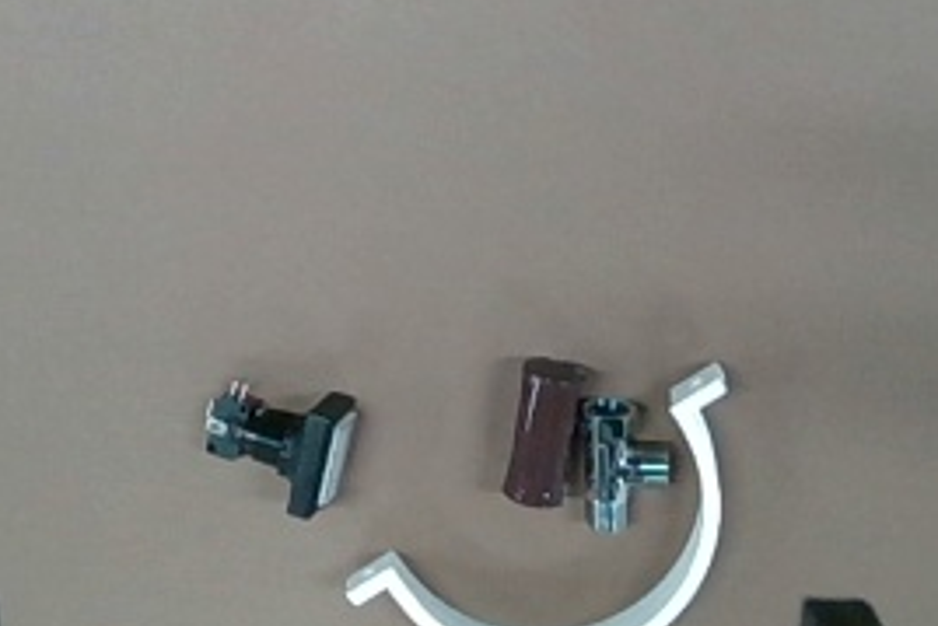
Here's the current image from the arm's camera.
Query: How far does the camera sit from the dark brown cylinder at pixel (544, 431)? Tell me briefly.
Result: Around 0.595 m.
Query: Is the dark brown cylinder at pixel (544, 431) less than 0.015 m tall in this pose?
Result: nope
